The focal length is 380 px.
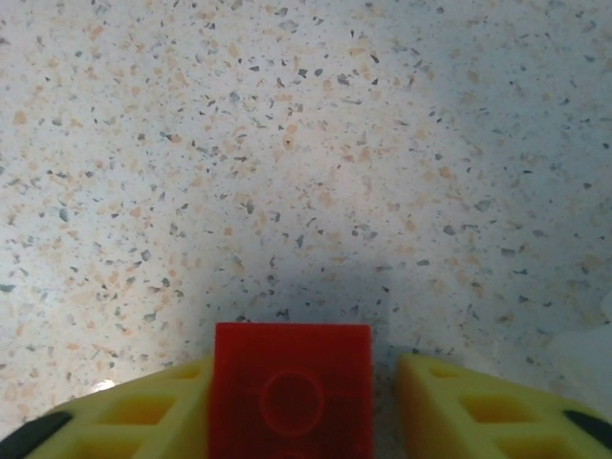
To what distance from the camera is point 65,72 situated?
11.7cm

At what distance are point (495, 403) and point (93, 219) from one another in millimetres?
111

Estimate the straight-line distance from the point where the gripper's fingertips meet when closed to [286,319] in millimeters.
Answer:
15

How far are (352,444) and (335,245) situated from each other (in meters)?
0.048

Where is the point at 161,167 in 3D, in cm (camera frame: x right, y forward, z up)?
(-4.3, 10.9, 1.9)

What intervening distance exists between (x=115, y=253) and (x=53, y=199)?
0.087ft

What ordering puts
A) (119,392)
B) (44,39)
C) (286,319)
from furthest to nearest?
(44,39)
(286,319)
(119,392)

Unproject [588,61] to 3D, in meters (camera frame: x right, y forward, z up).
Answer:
(0.080, 0.106, 0.049)

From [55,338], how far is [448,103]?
5.06 inches

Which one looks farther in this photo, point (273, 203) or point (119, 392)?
point (273, 203)

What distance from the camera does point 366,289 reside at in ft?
0.325

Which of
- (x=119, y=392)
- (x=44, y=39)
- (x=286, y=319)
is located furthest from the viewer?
(x=44, y=39)

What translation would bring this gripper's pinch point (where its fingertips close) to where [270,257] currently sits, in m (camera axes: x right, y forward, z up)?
(-0.012, 0.009, 0.028)

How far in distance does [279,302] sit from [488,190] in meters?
0.064

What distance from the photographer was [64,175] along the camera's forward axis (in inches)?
4.37

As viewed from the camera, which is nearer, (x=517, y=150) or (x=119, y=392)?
(x=119, y=392)

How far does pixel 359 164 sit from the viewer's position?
0.345ft

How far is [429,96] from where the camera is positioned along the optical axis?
10.7cm

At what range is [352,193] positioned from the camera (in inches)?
4.09

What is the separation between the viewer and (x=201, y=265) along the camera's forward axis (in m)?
0.103

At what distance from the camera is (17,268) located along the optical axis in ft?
0.351

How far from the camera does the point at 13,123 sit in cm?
11.5

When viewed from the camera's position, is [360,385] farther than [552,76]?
No

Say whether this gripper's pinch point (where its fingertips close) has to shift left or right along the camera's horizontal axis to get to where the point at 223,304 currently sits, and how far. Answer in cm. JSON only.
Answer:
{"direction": "left", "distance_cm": 2.4}

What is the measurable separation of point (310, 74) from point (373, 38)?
22 mm

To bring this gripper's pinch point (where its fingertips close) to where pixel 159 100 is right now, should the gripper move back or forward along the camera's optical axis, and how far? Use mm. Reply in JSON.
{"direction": "forward", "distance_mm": 20}

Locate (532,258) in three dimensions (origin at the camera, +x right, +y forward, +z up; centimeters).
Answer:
(5.9, 9.7, -0.7)
